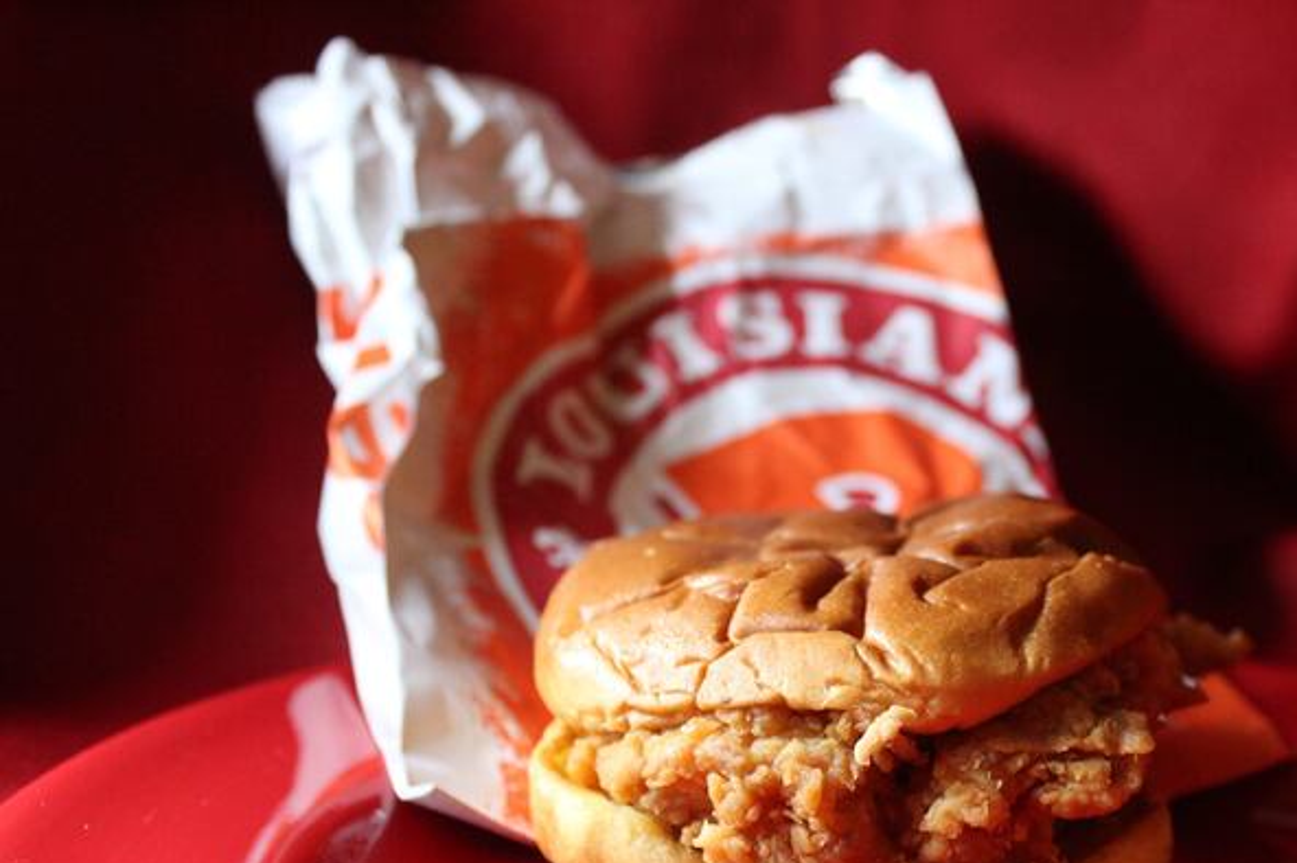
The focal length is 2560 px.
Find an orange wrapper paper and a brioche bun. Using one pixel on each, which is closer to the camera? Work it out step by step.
Orange wrapper paper: pixel (614, 362), depth ≈ 58.4 cm
Brioche bun: pixel (835, 658), depth ≈ 42.5 cm
Depths: 42.5 < 58.4
Closer: brioche bun
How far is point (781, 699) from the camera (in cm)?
42.6
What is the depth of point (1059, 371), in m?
0.638
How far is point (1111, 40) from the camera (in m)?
0.617
